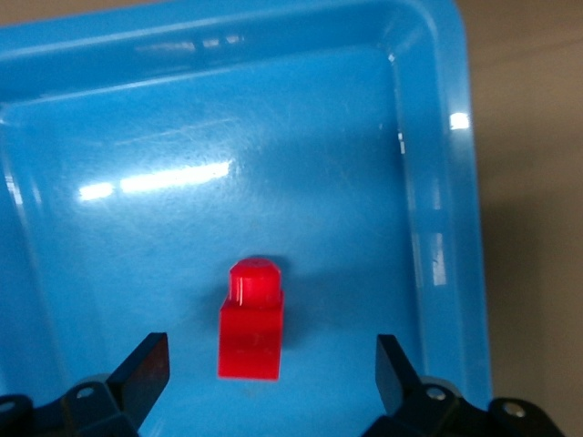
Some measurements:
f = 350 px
Please determine how far apart the tray floor at pixel (229,137) and the block at pixel (251,320) are.
1. 33.5 cm
2. 9.6 cm
3. 5.1 cm
4. 17.9 cm
2. 9.6 cm
What distance separates the tray floor at pixel (229,137) from the camera?
1. 13.0 cm
2. 9.0 cm
3. 18.9 cm
3. 18.9 cm
How far into the scene is point (462,301), counting from the camera?
1. 17.8 cm
2. 11.1 cm
3. 6.9 cm
1. 17.8 cm
What's the z-distance of the block at pixel (251,320) from the camera?
1. 17.4 cm
2. 30.2 cm
3. 10.0 cm
4. 5.8 cm
1. 17.4 cm
Estimate how far from the lens point (557,400) is.
1. 34.1 cm
2. 21.5 cm
2. 21.5 cm
Quick one: depth of point (204,370)?
1. 14.4 cm
2. 21.0 cm
2. 21.0 cm
Tell me how far into the scene point (387,119) sits, measured from the camera.
1. 27.0 cm
2. 38.8 cm
3. 18.8 cm
4. 55.8 cm
3. 18.8 cm
Point (204,370) from point (387,119), distance?
1. 3.0 cm
2. 9.8 cm
3. 17.8 cm
4. 5.4 cm
3. 17.8 cm
